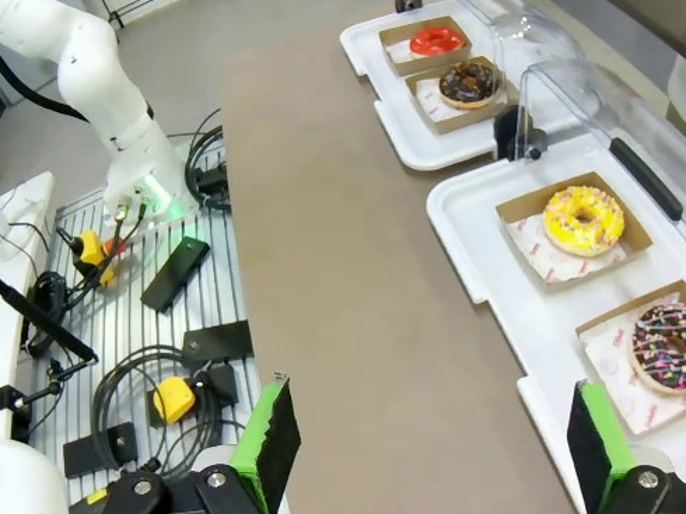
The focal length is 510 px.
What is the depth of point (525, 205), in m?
0.61
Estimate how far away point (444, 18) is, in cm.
88.7
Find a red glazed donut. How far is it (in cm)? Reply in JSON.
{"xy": [431, 41], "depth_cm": 83.7}
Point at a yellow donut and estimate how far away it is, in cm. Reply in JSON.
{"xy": [581, 219], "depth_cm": 57.4}
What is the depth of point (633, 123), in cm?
43.1
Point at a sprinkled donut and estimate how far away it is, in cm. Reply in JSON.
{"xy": [675, 341], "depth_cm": 45.0}
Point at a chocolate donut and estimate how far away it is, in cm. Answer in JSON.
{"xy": [469, 86], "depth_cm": 75.2}
